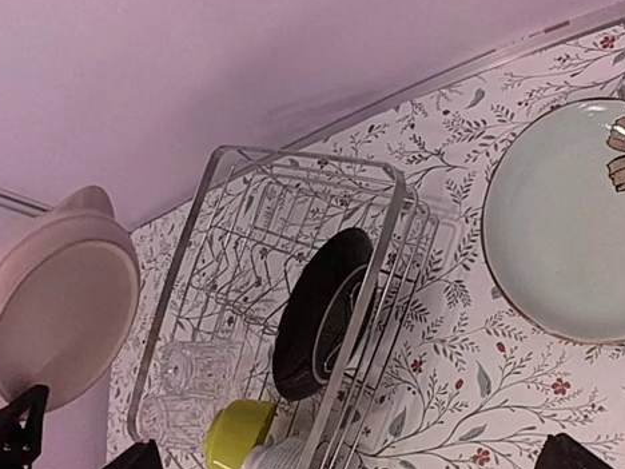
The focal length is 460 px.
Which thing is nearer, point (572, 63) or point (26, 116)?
point (572, 63)

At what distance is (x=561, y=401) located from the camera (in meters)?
0.304

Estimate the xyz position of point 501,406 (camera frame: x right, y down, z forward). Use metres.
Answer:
(0.156, 0.144, 0.338)

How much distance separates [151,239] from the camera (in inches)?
35.31

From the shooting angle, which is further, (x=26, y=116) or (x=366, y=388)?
(x=26, y=116)

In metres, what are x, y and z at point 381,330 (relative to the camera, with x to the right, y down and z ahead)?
(0.068, 0.097, 0.447)

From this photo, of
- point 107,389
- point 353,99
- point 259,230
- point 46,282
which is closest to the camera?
point 46,282

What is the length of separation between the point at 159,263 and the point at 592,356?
74.3 cm

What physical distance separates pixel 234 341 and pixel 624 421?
484 mm

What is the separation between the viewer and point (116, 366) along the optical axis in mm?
870

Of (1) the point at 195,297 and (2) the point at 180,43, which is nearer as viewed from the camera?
(2) the point at 180,43

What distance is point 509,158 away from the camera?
360 mm

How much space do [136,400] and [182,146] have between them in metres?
0.376

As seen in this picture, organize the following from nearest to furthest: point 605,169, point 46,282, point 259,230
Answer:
point 46,282 < point 605,169 < point 259,230

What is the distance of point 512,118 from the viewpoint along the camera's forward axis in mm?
407

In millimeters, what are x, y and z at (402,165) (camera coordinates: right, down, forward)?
(98, -76, 489)

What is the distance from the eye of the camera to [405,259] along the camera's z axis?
0.451m

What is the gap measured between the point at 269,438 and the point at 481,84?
0.468 meters

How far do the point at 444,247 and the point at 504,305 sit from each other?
3.37 inches

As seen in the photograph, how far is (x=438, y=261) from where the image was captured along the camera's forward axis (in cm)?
42.4

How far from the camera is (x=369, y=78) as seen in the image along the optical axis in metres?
0.522

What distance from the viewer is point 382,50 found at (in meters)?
0.478

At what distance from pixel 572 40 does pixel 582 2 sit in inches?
2.00
